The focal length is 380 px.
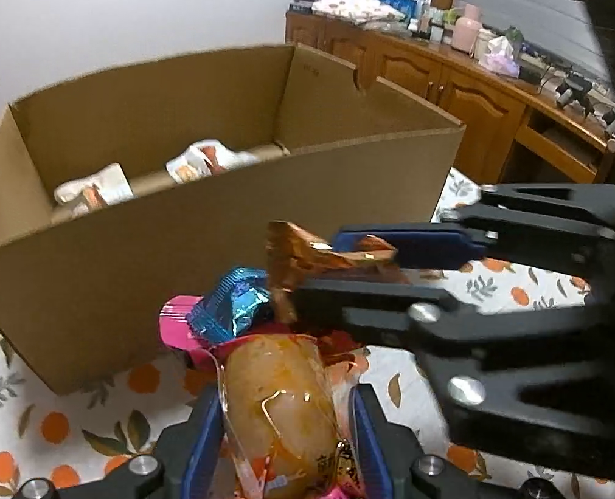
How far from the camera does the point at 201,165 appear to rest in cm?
35.8

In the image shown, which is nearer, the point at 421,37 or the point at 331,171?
the point at 331,171

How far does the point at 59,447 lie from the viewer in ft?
0.529

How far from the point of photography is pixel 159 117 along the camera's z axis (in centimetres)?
34.2

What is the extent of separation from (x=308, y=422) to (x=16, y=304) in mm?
140

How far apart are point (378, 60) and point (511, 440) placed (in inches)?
71.04

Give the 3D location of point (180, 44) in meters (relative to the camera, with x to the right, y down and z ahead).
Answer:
(-0.679, -1.167, 1.771)

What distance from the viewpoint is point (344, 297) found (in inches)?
4.64

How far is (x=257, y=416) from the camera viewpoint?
9.6 centimetres

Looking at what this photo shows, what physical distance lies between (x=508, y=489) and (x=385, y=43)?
1.780 metres

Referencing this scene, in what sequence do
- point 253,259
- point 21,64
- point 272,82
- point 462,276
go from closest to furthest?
point 253,259 < point 462,276 < point 272,82 < point 21,64

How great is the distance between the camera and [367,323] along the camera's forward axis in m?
0.111

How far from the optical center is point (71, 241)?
0.132 m

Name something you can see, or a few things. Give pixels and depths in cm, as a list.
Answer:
- blue foil packet (233, 301): 13.0 cm
- orange-brown egg-shaped snack (275, 411): 9.6 cm
- wooden sideboard (476, 82): 121.8 cm

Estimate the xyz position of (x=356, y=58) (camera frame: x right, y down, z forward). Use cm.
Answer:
(25.1, -96.5, 169.0)

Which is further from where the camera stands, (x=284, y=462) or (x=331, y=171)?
(x=331, y=171)

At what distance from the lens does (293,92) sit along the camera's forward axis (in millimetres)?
390

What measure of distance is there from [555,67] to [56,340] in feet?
5.946
